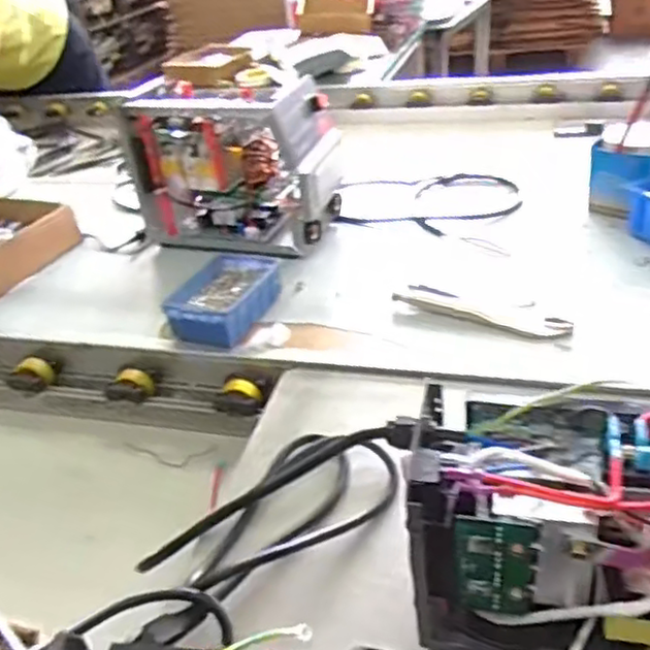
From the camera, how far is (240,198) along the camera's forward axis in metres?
1.028

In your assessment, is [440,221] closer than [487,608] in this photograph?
No

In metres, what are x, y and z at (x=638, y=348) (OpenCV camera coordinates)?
(0.340, 0.025, 0.759)

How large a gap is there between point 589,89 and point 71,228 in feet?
3.882

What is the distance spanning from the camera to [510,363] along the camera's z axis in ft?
2.579

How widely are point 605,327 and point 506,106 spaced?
96.0cm

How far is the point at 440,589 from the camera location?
0.484 meters

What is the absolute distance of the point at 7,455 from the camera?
2.836 ft

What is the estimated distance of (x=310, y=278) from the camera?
38.49 inches

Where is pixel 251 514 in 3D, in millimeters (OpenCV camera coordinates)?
(-67, 171, 634)

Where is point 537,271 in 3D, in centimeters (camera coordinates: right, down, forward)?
(27.7, -7.0, 91.4)

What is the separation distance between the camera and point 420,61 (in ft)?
7.727

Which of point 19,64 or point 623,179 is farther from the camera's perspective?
point 19,64

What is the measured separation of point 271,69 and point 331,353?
4.249 feet

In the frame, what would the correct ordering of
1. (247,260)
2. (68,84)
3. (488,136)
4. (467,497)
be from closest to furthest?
(467,497) < (247,260) < (488,136) < (68,84)

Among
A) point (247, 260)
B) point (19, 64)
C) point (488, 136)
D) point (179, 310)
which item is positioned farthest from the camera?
point (19, 64)

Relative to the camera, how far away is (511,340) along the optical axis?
31.85 inches

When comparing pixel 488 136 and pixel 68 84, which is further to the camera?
pixel 68 84

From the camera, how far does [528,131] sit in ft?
5.050

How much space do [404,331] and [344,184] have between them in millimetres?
418

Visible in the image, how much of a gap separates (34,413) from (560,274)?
2.292ft

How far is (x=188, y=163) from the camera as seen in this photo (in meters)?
1.006

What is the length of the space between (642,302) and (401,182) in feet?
1.659
